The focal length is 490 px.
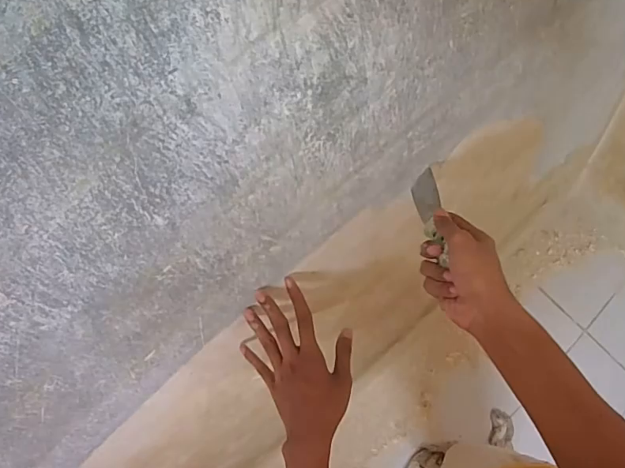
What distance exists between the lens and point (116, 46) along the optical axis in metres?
0.214

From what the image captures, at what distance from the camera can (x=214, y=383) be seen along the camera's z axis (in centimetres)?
64.3

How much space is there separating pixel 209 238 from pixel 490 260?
256 mm

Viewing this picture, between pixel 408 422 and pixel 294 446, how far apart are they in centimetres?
108.9

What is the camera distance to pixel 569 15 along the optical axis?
19.97 inches

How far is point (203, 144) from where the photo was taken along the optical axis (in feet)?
1.007

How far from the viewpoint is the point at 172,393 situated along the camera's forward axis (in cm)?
56.5

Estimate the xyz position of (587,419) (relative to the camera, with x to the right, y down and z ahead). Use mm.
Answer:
(245, 167, 365)

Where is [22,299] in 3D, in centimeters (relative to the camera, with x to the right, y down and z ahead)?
(-19.5, 3.9, 28.0)

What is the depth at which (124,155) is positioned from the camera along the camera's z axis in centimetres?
26.8

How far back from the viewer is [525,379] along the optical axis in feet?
1.306

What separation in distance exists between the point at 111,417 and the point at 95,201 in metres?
0.328

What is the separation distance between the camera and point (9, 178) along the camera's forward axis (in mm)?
220

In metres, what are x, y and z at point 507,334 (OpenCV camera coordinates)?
(0.175, 0.090, 0.406)

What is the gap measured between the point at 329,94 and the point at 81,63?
192 mm

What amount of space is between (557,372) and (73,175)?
41.3cm

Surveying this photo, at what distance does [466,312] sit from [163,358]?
310 millimetres

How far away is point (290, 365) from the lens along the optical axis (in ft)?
1.761
